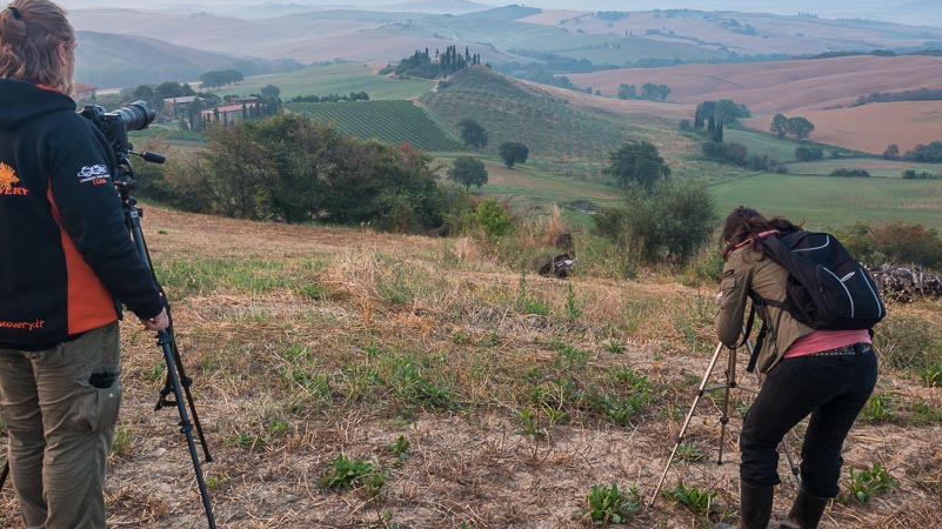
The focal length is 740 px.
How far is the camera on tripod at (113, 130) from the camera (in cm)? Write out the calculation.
Edges: (80, 113), (154, 113)
Physical span ≈ 35.7 cm
Apparent span = 154 - 80 = 74 px
Depth = focal length × physical span / apparent span = 740 × 35.7 / 74 = 357.0 cm
